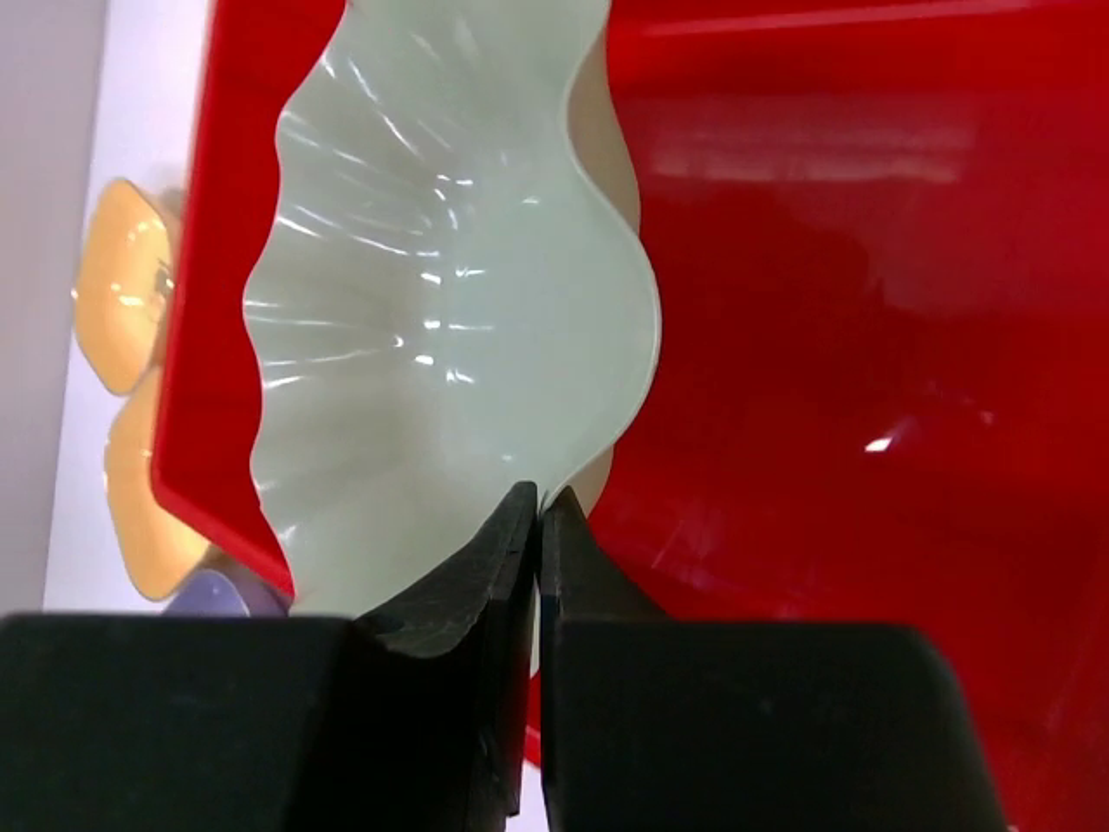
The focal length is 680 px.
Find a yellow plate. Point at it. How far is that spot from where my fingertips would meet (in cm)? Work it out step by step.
Where the fingertips would meet: at (542, 498), depth ~ 14.9 cm
Yellow plate: at (125, 281), depth ~ 54.3 cm
Forward = object depth - fingertip depth = 54.3 - 14.9 = 39.4 cm
Right of the fingertips ~ -35.3 cm
Down from the fingertips ~ -12.3 cm
Straight-line distance = sqrt(forward**2 + right**2 + down**2) = sqrt(39.4**2 + (-35.3)**2 + (-12.3)**2) = 54.3 cm
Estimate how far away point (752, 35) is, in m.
0.259
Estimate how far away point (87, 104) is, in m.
0.602
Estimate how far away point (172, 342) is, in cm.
36.2
